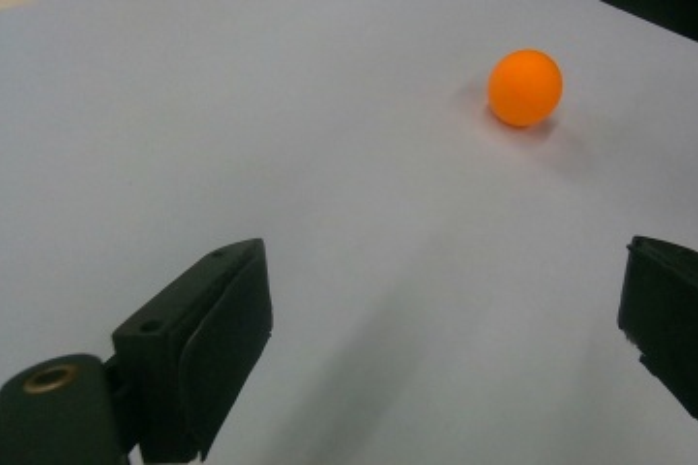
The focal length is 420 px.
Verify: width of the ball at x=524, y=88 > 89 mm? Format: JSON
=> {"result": false}
